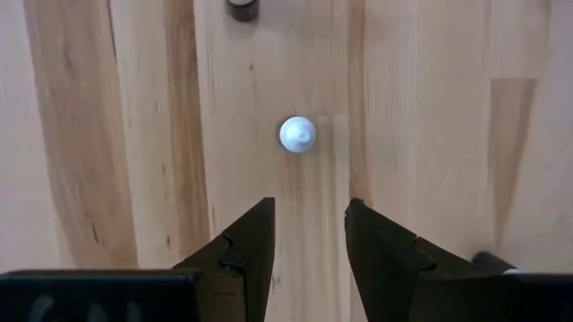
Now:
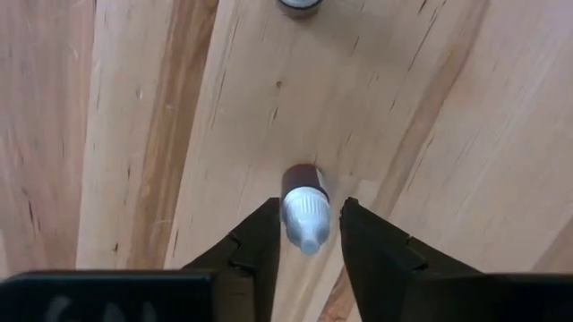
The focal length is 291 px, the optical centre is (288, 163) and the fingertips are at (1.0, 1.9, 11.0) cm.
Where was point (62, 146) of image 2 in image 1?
[110, 167]
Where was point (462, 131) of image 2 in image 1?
[385, 56]
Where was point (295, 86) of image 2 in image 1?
[263, 65]
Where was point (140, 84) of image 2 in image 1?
[157, 100]
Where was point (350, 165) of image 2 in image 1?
[320, 107]
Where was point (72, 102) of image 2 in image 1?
[112, 129]
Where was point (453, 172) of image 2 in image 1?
[393, 87]
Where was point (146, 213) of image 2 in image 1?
[185, 203]
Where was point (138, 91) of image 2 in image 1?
[156, 106]
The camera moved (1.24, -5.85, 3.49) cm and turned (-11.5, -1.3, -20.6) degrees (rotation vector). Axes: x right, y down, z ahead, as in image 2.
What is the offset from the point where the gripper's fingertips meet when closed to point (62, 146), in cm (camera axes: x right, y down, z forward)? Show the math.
Match in image 1: (110, 167)
Lens distortion: small
With the camera's turn undone = (110, 167) rotated by (11.5, 1.3, 20.6) degrees = (133, 45)
Parallax in y = 45 − 146 = -101 px
Pixels from centre = 45 − 163 = -118 px
Depth = (focal length × move down − pixels from centre × move ahead) / parallax = (291 × (-5.85) − (-118) × 3.49) / (-101) = (-1702.35 − (-411.82)) / (-101) = -1290.53 / (-101) = 12.8 cm
Right of the camera ≈ -10.1 cm
Down from the camera ≈ -0.8 cm
From the fingertips = (right, down, depth) − fingertips = (-10.1, -0.8, 12.8) − (1.0, 1.9, 11.0) = (-11.1, -2.7, 1.8) cm
Between the fingers? no
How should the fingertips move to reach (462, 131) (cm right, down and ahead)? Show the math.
Match in image 1: (385, 56)
Lens distortion: small
With the camera's turn undone = (385, 56) rotated by (11.5, 1.3, 20.6) degrees = (447, 32)
Parallax in y = 32 − 131 = -99 px
Pixels from centre = 32 − 163 = -131 px
Depth = (focal length × move down − pixels from centre × move ahead) / parallax = (291 × (-5.85) − (-131) × 3.49) / (-99) = (-1702.35 − (-457.19)) / (-99) = -1245.16 / (-99) = 12.6 cm
Right of the camera = (x − centre x) × depth / focal length = (462 − 288) × 12.6 / 291 = 7.5 cm
Down from the camera = (y − centre y) × depth / focal length = (131 − 163) × 12.6 / 291 = -1.4 cm
From the fingertips = (right, down, depth) − fingertips = (7.5, -1.4, 12.6) − (1.0, 1.9, 11.0) = (6.5, -3.3, 1.6) cm
Between the fingers? no
